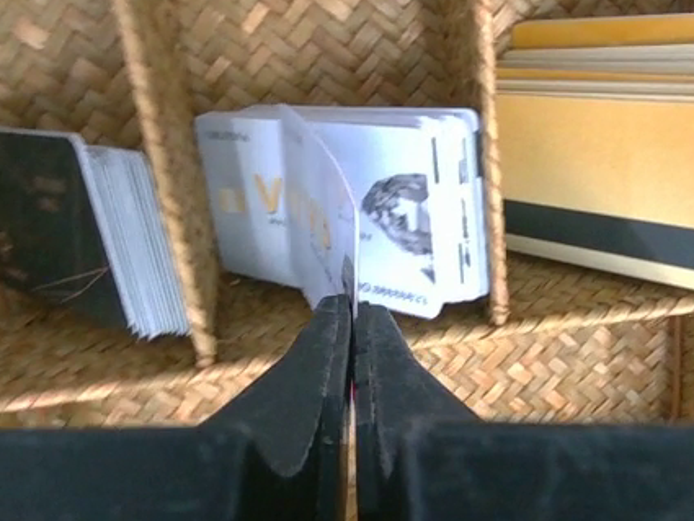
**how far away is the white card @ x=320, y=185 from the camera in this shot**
The camera is 19.4cm from the white card @ x=320, y=185.

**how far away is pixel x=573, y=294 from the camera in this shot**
The camera is 21.7cm from pixel x=573, y=294.

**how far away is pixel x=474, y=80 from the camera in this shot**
The camera is 18.6cm from pixel x=474, y=80.

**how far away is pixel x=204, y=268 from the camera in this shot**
The camera is 20.6cm from pixel x=204, y=268.

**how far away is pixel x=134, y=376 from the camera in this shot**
The camera is 20.4cm from pixel x=134, y=376.

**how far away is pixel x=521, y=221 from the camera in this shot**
The camera is 23.1cm from pixel x=521, y=221.

